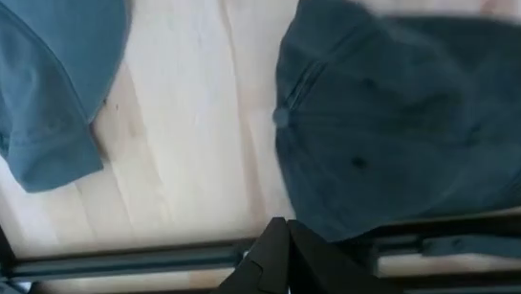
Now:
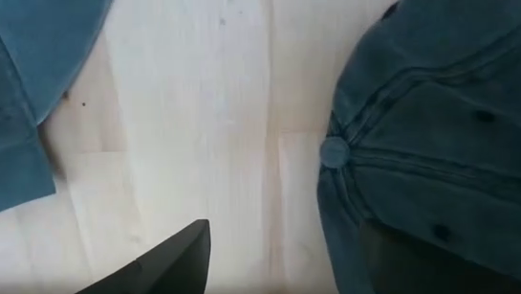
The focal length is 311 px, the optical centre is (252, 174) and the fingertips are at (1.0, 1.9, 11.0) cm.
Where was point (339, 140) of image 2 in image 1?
[284, 109]
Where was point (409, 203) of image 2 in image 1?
[335, 146]
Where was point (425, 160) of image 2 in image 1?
[340, 116]
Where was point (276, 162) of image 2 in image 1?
[248, 131]
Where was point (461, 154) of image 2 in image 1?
[362, 108]
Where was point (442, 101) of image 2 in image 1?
[343, 75]
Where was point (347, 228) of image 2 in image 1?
[296, 169]
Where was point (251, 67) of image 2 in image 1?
[222, 68]
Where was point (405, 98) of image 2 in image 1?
[321, 76]
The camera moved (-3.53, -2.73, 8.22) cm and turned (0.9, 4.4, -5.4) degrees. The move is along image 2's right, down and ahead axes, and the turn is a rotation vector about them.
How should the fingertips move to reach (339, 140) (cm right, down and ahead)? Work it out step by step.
Same point in image 1: (284, 109)
Lens distortion: small
With the camera's turn undone = (284, 109) rotated by (-0.9, -4.4, 5.4) degrees = (266, 117)
Parallax in x = 266 − 339 = -73 px
Pixels from centre = 266 − 252 = 14 px
Depth = (focal length × move right − pixels from centre × move ahead) ÷ parallax = (311 × (-3.53) − 14 × 8.22) ÷ (-73) = (-1097.83 − 115.08) ÷ (-73) = -1212.91 ÷ (-73) = 16.6 cm
Right of the camera = (x − centre x) × depth ÷ focal length = (339 − 252) × 16.6 ÷ 311 = 4.6 cm
Down from the camera = (y − centre y) × depth ÷ focal length = (140 − 174) × 16.6 ÷ 311 = -1.8 cm
From the fingertips = (right, down, depth) − fingertips = (4.6, -1.8, 16.6) − (1.0, 1.9, 11.0) = (3.6, -3.7, 5.6) cm
Between the fingers? no
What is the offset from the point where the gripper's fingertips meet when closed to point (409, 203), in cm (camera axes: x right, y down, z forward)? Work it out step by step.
Same point in image 1: (335, 146)
Lens distortion: small
With the camera's turn undone = (335, 146) rotated by (-0.9, -4.4, 5.4) degrees = (312, 158)
Parallax in x = 312 − 409 = -97 px
Pixels from centre = 312 − 252 = 60 px
Depth = (focal length × move right − pixels from centre × move ahead) ÷ parallax = (311 × (-3.53) − 60 × 8.22) ÷ (-97) = (-1097.83 − 493.2) ÷ (-97) = -1591.03 ÷ (-97) = 16.4 cm
Right of the camera = (x − centre x) × depth ÷ focal length = (409 − 252) × 16.4 ÷ 311 = 8.3 cm
Down from the camera = (y − centre y) × depth ÷ focal length = (203 − 174) × 16.4 ÷ 311 = 1.5 cm
From the fingertips = (right, down, depth) − fingertips = (8.3, 1.5, 16.4) − (1.0, 1.9, 11.0) = (7.3, -0.4, 5.4) cm
Between the fingers? no
